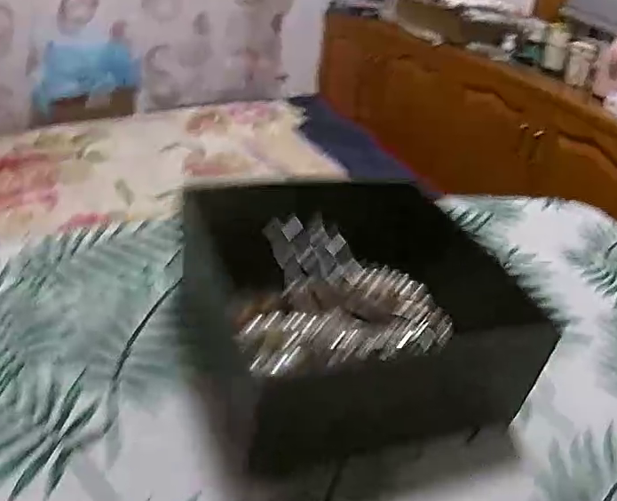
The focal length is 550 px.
Query: Can you tell me whether the surface at (559, 250) or the surface at (350, 226) is closer to the camera?
Result: the surface at (350, 226)
Query: Can you tell me whether the surface at (435, 409) or the surface at (417, 11) is closer to the camera?
Result: the surface at (435, 409)
Query: Can you tell me whether the surface at (359, 288) or the surface at (521, 58) is closer to the camera?
Result: the surface at (359, 288)
Query: Find the depth of the surface at (183, 101).
Result: 82.8 inches
Query: Distance of the surface at (417, 11) relative to the surface at (521, 58)?
Result: 15.1 inches
